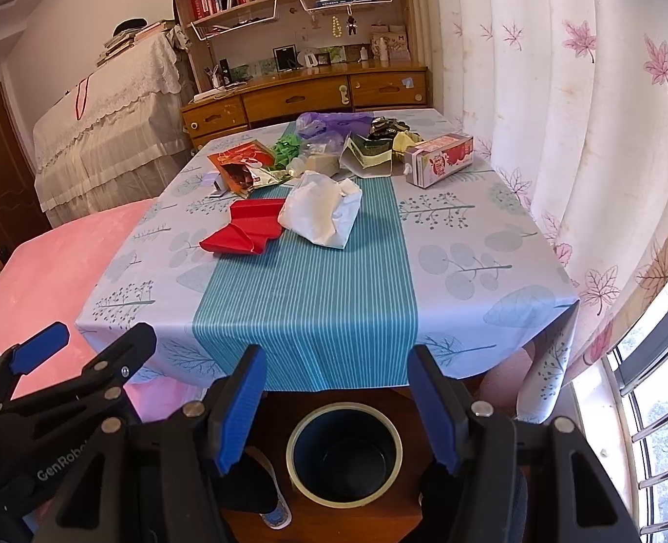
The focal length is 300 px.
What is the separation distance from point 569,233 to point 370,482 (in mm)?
750

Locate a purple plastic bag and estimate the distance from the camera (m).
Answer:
(336, 124), 0.506 m

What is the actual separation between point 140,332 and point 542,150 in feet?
1.990

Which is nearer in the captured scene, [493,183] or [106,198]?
[493,183]

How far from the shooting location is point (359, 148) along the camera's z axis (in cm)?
46.9

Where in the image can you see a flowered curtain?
(579, 107)

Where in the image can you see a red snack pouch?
(240,163)

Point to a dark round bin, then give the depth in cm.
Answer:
(344, 455), 72.4 cm

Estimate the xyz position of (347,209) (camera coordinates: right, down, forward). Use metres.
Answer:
(0.014, -0.066, 0.314)

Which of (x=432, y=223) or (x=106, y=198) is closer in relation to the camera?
(x=432, y=223)

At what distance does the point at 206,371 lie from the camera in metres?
0.347

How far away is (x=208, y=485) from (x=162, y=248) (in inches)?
16.90

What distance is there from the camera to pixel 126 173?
128.7cm

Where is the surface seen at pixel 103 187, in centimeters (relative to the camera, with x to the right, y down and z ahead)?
(-136.3, -49.6, 132.2)

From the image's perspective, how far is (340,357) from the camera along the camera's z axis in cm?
29.7

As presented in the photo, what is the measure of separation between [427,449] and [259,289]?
2.311 ft

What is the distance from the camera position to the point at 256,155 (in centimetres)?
49.3

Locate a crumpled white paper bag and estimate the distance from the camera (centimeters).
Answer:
(323, 211), 32.5 centimeters

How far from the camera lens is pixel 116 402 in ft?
0.245

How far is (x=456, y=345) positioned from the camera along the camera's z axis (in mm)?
282

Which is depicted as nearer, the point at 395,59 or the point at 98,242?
the point at 98,242

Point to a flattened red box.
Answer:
[245, 228]

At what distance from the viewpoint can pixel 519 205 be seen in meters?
0.352
